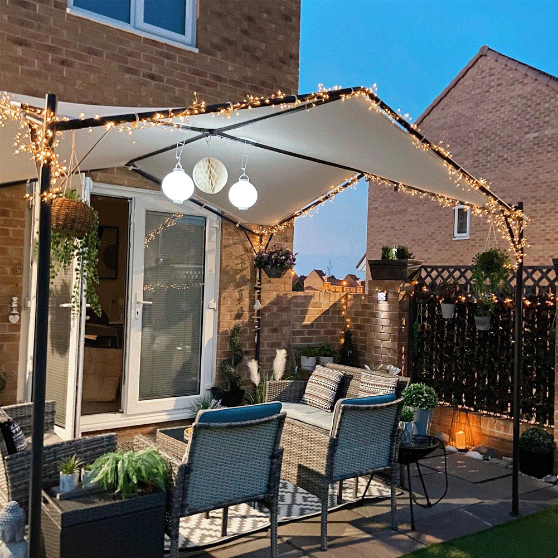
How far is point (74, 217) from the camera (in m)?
3.67
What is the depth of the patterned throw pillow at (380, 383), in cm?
582.0
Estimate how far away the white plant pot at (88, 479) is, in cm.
347.3
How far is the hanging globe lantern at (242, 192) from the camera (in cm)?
455.1
